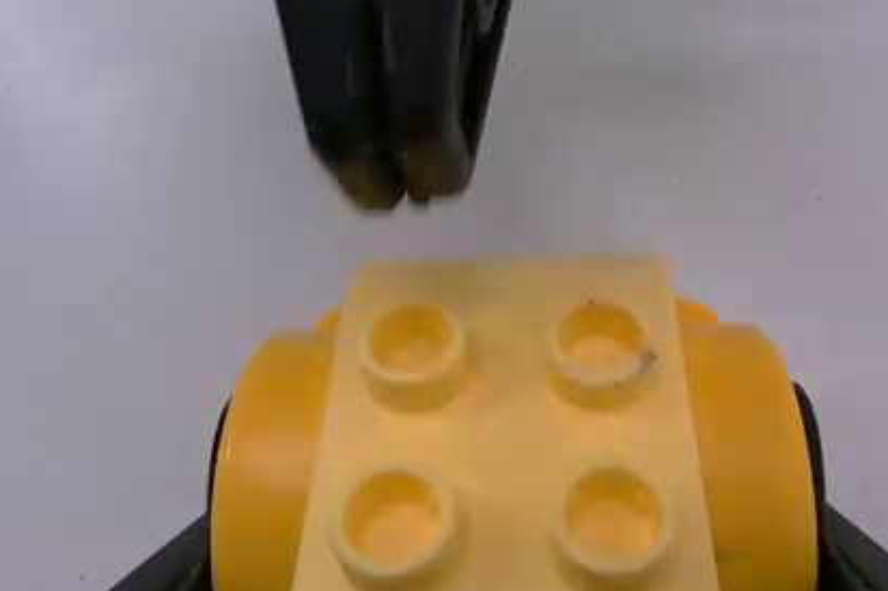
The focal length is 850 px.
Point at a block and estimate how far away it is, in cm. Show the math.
Location: (503, 564)
Endpoints: (311, 489), (701, 489)
Size in pixels = 701 - 311 = 390 px
Real size ≈ 3.2 cm
Depth = focal length · real size / size in pixels = 850 · 3.2 / 390 = 7.0 cm
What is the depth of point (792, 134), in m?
0.155
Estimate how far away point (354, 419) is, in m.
0.073
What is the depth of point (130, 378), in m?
0.127
